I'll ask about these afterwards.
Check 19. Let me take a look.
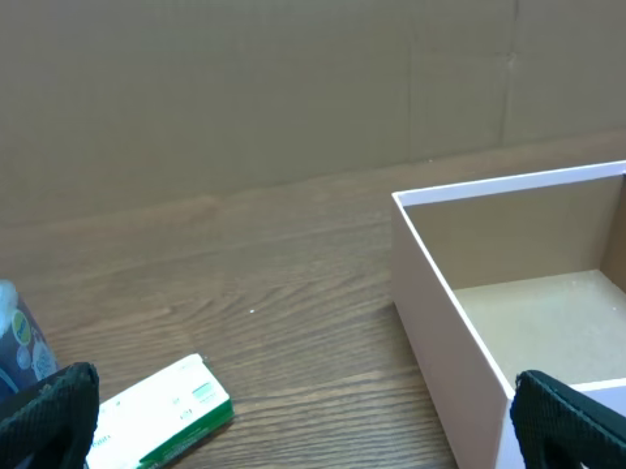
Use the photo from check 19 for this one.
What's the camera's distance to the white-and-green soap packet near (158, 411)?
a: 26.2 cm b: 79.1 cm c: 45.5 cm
a

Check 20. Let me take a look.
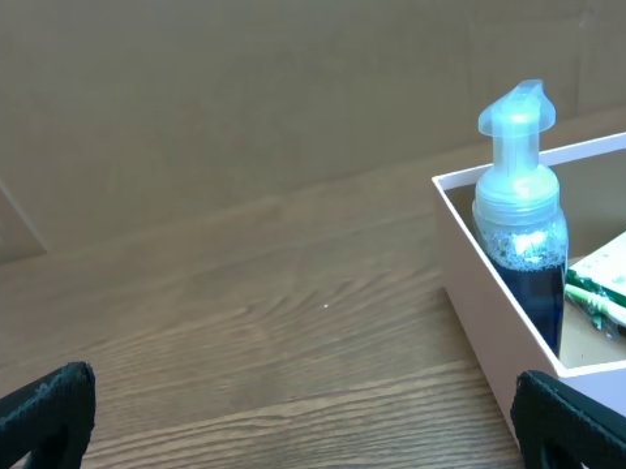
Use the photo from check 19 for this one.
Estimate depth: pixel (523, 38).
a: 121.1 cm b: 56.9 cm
b

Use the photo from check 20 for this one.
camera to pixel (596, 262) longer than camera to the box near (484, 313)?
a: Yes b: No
a

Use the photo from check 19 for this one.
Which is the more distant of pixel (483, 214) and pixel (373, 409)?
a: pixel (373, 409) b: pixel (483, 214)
b

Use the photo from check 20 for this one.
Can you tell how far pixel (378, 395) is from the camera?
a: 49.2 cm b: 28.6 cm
b

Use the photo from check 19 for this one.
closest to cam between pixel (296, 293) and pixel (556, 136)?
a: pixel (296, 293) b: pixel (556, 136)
a

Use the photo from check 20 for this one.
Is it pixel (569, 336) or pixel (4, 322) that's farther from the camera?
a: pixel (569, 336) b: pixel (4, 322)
b

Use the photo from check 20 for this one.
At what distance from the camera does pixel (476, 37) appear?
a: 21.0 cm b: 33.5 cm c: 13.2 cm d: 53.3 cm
d

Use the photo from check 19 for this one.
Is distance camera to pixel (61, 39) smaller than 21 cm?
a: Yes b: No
b

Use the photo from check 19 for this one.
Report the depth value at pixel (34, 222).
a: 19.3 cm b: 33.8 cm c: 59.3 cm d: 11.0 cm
c

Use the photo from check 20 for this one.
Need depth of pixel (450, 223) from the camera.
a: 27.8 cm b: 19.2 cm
a

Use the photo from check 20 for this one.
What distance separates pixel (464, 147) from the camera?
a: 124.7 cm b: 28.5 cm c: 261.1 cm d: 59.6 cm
d

